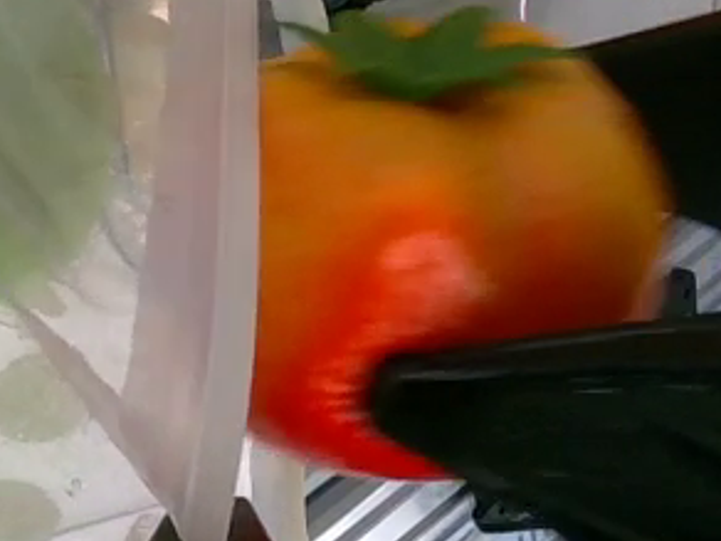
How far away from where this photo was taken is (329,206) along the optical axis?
0.125 m

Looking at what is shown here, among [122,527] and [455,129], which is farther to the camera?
[122,527]

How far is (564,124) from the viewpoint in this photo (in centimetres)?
13.3

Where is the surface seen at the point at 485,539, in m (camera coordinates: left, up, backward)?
(-0.071, -0.155, -0.554)

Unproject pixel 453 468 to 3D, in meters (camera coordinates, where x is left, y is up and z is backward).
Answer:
(-0.012, -0.026, -0.129)

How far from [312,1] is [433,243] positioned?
21.9cm

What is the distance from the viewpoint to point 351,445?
135mm

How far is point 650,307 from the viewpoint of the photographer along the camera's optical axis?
0.139 m

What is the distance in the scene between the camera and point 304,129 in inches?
5.16

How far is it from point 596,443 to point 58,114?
0.811 ft

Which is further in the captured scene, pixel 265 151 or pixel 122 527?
pixel 122 527

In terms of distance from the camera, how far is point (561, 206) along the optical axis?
12.7 cm

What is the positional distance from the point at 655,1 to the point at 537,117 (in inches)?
13.05

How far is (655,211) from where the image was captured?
138 mm

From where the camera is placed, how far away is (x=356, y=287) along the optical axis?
124 mm

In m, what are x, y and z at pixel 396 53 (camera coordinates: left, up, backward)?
(-0.004, 0.030, -0.140)

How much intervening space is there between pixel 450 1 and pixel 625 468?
13.84 inches

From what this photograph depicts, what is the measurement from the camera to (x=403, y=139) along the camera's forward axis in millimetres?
127
